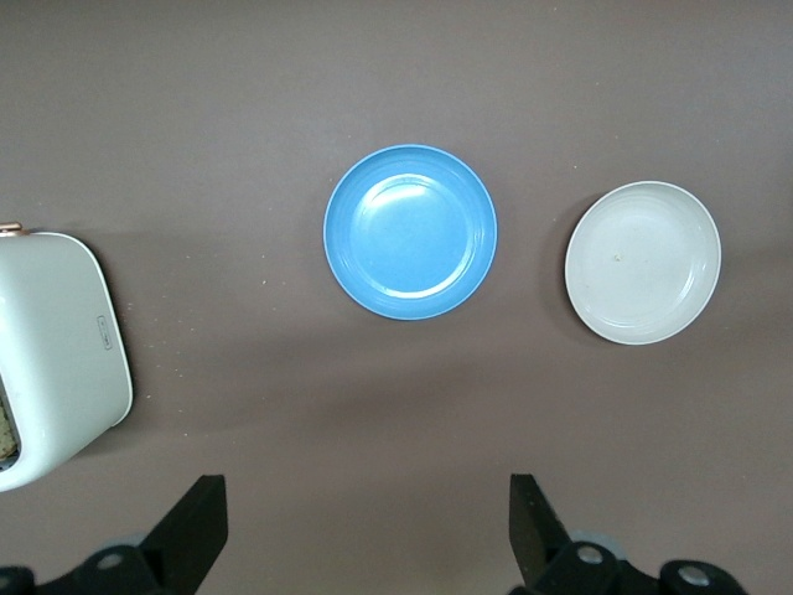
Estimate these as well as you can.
Input: Which direction of camera yaw, left or right, would bring the toaster closer to the middle of the image?
Output: left
Input: If the toaster were slid straight up to the top edge of the photo, would it still be in the left half?
Output: yes
